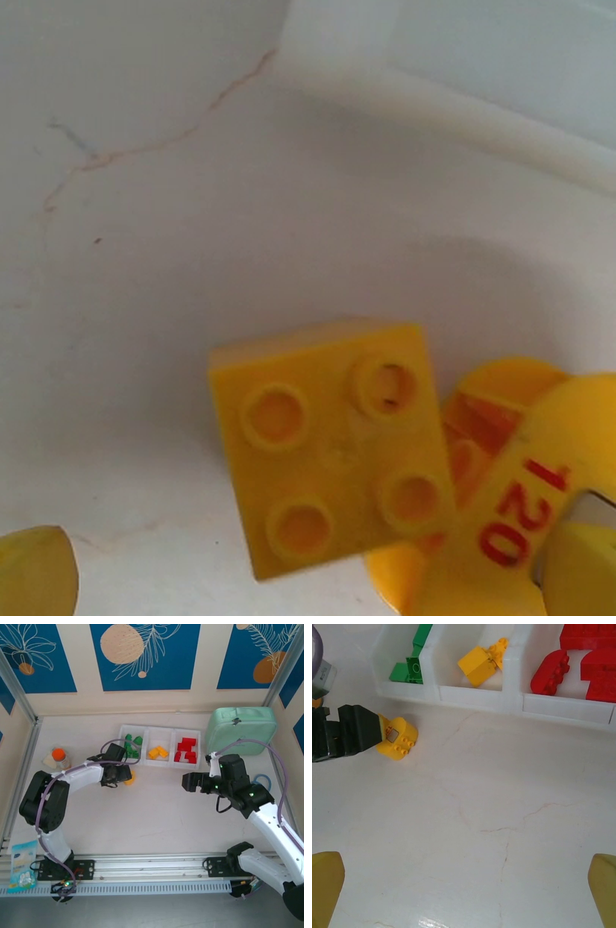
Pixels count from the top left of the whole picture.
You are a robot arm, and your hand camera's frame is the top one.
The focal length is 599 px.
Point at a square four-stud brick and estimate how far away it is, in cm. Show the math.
Position in the image: (326, 442)
Endpoints: (229, 467), (442, 419)
Size in pixels = sqrt((442 - 229)^2 + (467 - 419)^2) = 218 px
Real size ≈ 3.2 cm
Depth = focal length * real size / size in pixels = 599 * 3.2 / 218 = 8.8 cm
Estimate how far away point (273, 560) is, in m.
0.086
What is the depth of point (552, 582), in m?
0.091
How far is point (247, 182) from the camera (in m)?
0.119
